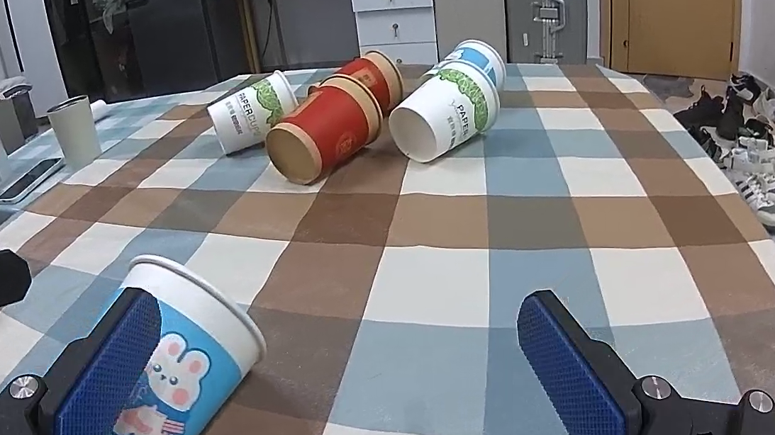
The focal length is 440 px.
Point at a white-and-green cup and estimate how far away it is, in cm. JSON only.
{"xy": [246, 115], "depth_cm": 41.9}
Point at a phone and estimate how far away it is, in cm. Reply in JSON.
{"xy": [49, 166], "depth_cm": 75.8}
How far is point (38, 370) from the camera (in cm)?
19.4
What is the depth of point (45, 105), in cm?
258.8
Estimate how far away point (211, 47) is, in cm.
199.0
